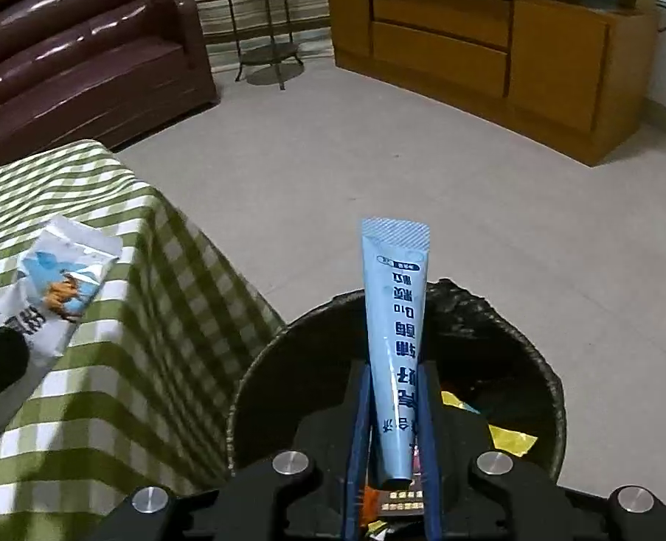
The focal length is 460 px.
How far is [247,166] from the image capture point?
1.46m

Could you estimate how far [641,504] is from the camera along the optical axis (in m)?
0.06

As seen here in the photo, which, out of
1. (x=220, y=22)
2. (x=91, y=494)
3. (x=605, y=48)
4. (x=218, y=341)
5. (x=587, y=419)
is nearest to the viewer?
(x=91, y=494)

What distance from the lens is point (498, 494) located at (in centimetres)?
6.8

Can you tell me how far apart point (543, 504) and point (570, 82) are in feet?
4.43

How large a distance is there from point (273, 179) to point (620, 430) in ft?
3.75

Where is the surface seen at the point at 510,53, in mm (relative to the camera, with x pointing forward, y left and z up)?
(1224, -531, 679)

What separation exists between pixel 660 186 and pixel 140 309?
56.41 inches

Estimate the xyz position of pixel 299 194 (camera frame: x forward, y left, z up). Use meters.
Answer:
(1.301, 0.099, 0.216)

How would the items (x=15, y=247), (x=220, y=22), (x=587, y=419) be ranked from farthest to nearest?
1. (x=220, y=22)
2. (x=587, y=419)
3. (x=15, y=247)

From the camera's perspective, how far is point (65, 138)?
1.55 m

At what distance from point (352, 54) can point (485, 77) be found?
29.00 inches

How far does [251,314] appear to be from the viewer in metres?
0.39

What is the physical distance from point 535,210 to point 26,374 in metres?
1.17

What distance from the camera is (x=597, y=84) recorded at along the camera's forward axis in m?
1.03

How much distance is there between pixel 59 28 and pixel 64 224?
7.049ft

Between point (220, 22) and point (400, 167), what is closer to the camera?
point (400, 167)

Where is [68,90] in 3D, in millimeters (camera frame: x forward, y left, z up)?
(1535, 1105, 716)

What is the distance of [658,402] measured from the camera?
671mm

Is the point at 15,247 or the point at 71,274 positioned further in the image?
the point at 15,247

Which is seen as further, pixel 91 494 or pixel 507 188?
pixel 507 188

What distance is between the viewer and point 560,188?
3.805ft

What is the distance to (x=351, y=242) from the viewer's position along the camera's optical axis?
1.12 metres
